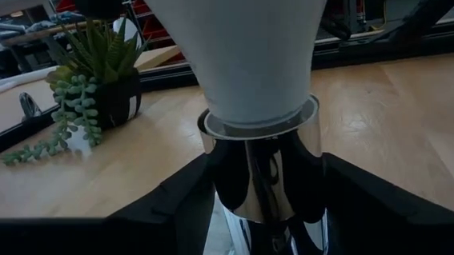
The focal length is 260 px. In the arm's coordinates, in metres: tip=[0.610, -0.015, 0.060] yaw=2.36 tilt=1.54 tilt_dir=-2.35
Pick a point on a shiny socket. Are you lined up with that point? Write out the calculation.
Shiny socket: at (265, 173)
Spot straight below the gripper: (282, 246)
Error right in the picture: about -0.001 m
Error up in the picture: about -0.028 m (measured parallel to the ground, though from here the point appears above the landing spot)
Picture right, in the arm's axes = (cos(yaw), sin(yaw)) = (cos(2.36), sin(2.36)) = (-0.710, 0.704)
Picture up, in the arm's axes = (-sin(yaw), cos(yaw)) = (-0.704, -0.710)
Move = error right * picture right + error up * picture up = -0.001 * (-0.710, 0.704) + (-0.028) * (-0.704, -0.710) = (0.020, 0.019) m
Target = tip + move = (0.610, -0.015) + (0.020, 0.019) = (0.630, 0.004) m
Length of the move = sqrt(0.020^2 + 0.019^2) = 0.028 m
Lined up (within 0.02 m)? 0.028 >= 0.02, so no
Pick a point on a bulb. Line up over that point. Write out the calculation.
Bulb: at (242, 45)
Spot straight below the gripper: (282, 246)
Error right in the picture: about -0.001 m
Error up in the picture: about -0.030 m (measured parallel to the ground, though from here the point appears above the landing spot)
Picture right, in the arm's axes = (cos(yaw), sin(yaw)) = (cos(2.36), sin(2.36)) = (-0.710, 0.704)
Picture up, in the arm's axes = (-sin(yaw), cos(yaw)) = (-0.704, -0.710)
Move = error right * picture right + error up * picture up = -0.001 * (-0.710, 0.704) + (-0.030) * (-0.704, -0.710) = (0.022, 0.021) m
Target = tip + move = (0.610, -0.015) + (0.022, 0.021) = (0.632, 0.006) m
Length of the move = sqrt(0.022^2 + 0.021^2) = 0.030 m
Already lined up (within 0.02 m)? 0.030 >= 0.02, so no
